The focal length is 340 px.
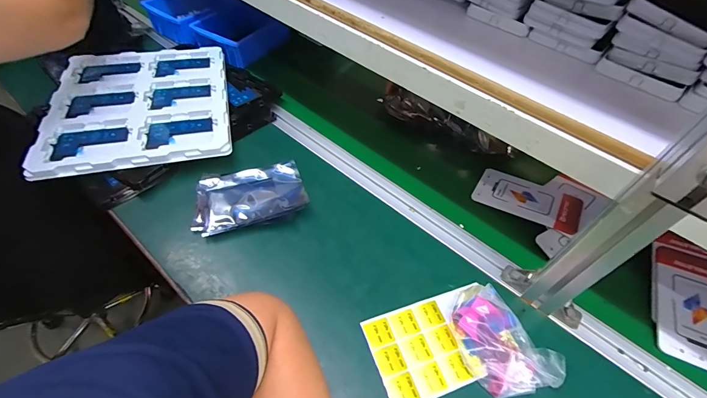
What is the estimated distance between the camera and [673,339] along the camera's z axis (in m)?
0.428

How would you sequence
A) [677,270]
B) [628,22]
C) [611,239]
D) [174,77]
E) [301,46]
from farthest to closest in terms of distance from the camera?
[301,46], [174,77], [677,270], [628,22], [611,239]

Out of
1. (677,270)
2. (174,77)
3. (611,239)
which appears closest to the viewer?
(611,239)

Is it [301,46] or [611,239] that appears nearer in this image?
[611,239]

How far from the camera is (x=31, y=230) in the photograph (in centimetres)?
61.1

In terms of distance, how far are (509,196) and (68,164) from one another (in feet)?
2.165

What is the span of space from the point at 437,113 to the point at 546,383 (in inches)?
18.60

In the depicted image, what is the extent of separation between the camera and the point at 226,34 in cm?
76.0

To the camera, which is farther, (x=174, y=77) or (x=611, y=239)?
(x=174, y=77)

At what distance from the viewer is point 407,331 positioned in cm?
41.0

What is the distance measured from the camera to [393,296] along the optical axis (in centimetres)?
43.7

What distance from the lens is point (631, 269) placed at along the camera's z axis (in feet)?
1.575

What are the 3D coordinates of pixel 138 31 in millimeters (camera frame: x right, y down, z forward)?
(-499, -389, 799)

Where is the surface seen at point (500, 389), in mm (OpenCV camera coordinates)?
(163, 211, 374)

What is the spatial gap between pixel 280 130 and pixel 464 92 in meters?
0.348

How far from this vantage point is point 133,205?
49.8cm

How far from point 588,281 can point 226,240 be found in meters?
0.445

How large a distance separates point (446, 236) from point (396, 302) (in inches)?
5.58

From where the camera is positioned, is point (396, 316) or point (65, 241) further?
point (65, 241)

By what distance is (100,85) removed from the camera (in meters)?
0.584

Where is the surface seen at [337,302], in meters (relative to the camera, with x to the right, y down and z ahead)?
(-0.020, 0.131, 0.429)

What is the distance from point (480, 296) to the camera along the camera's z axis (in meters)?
0.432

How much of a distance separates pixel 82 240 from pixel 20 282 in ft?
0.438
